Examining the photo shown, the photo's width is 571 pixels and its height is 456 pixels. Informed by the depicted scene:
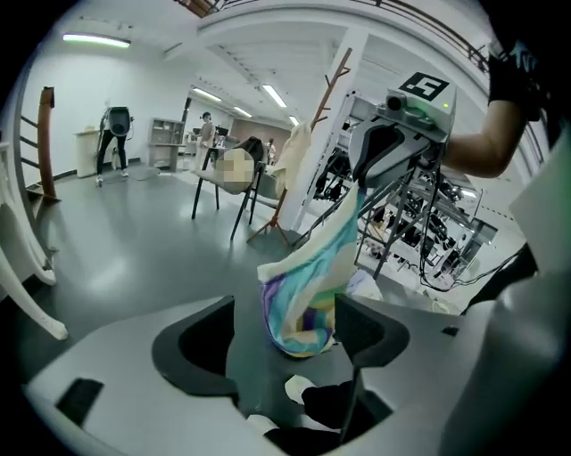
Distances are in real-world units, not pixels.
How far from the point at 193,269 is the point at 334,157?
1448 mm

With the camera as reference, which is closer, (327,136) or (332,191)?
(327,136)

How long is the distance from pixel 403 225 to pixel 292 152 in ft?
6.88

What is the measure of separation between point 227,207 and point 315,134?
1229 millimetres

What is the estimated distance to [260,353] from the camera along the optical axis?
1.597 ft

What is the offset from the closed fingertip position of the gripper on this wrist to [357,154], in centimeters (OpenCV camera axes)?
(6.9, -13.3, 1.3)

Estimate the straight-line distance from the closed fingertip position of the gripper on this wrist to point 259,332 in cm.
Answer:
66.8

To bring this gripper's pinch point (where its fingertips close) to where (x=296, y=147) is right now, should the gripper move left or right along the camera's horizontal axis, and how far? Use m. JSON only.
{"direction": "right", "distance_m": 0.069}

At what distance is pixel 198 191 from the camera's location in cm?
106.4

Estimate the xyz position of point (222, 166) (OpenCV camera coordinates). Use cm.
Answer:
(-45.4, -45.9, 88.3)

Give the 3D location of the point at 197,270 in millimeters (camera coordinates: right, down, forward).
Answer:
(-543, 258, 737)

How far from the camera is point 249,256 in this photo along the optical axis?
1.02m

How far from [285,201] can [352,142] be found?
1.27 m

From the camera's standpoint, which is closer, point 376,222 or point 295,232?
point 295,232

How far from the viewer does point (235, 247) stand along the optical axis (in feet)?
3.42

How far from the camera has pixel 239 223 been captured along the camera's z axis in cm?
135.7

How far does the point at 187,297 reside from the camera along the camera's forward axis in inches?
22.78

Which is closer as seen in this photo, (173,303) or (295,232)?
(173,303)

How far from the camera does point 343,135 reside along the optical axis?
1.09 metres

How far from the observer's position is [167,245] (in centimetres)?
78.1

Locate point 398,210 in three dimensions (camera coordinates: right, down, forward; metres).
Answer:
(0.563, -0.092, 0.556)

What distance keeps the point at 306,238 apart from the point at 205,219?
3.507 feet

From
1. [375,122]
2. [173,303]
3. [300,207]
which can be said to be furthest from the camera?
[300,207]

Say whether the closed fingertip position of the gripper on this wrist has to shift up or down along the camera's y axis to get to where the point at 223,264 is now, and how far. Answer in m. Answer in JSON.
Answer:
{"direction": "down", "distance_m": 0.187}

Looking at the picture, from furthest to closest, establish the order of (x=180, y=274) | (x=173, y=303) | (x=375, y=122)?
(x=180, y=274)
(x=173, y=303)
(x=375, y=122)

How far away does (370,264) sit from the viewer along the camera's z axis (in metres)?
1.87

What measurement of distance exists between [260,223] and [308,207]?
22.05 inches
